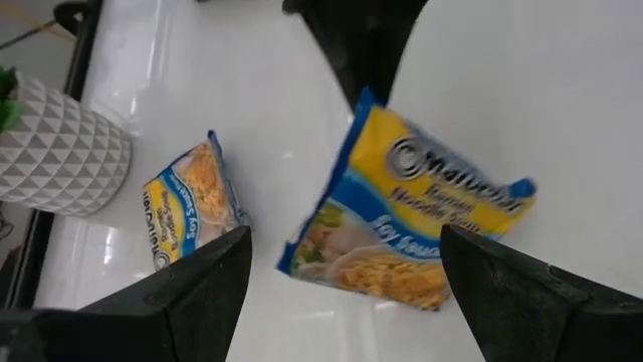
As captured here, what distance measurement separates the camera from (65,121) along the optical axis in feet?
1.093

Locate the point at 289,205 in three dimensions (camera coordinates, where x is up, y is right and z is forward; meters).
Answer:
(-0.020, -0.032, 0.309)

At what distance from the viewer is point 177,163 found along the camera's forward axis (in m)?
0.337

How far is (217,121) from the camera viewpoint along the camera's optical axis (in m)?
0.380

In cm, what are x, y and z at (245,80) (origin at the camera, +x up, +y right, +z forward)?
(12.3, -9.3, 38.7)

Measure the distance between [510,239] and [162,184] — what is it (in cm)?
32.3

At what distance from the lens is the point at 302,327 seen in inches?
10.46

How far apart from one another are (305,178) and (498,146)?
0.552ft

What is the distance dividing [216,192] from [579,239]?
288 millimetres

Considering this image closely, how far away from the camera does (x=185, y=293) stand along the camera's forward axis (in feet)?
0.208

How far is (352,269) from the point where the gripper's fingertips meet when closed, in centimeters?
7.7

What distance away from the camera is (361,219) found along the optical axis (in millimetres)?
166

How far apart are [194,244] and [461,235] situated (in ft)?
0.839

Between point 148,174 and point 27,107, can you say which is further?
point 148,174

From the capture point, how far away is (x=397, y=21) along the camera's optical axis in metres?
0.146

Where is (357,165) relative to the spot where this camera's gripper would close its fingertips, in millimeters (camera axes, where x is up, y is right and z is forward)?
(28, 5, 43)

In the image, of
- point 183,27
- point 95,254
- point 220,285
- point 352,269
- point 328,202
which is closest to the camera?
point 220,285

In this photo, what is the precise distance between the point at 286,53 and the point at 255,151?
0.125m

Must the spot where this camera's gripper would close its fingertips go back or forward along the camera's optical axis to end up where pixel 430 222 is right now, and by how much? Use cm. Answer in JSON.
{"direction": "forward", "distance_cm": 7.1}

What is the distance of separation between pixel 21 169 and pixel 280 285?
274mm

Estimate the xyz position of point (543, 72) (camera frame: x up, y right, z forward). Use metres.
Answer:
(0.092, 0.182, 0.268)

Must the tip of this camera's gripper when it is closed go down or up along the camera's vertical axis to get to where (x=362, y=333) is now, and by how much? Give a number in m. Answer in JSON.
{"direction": "down", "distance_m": 0.095}

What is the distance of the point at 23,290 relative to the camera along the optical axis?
0.375 meters

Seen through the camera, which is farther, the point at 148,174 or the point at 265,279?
the point at 148,174

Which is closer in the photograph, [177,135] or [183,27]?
[177,135]

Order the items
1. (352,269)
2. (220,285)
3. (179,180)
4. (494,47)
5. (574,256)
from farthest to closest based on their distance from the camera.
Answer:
(179,180)
(494,47)
(574,256)
(352,269)
(220,285)

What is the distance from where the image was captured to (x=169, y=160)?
1.267 ft
